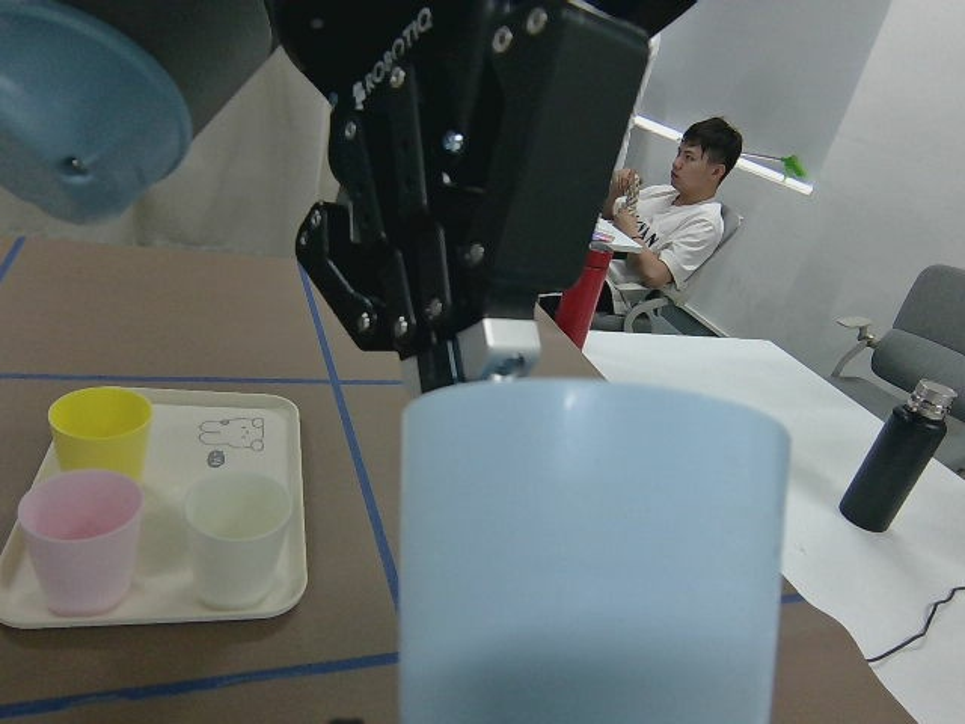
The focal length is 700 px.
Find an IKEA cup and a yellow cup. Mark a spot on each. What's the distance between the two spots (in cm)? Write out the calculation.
IKEA cup: at (594, 524), depth ≈ 11.2 cm
Yellow cup: at (98, 423), depth ≈ 60.1 cm
Gap in the image plane ≈ 35.2 cm
Depth gap = 60.1 - 11.2 = 48.9 cm
Total distance = √(gap in the image plane² + depth gap²) = √(35.2² + 48.9²) = 60.3 cm
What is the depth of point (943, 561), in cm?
97.7
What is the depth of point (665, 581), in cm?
11.3
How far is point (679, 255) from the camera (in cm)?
234.3
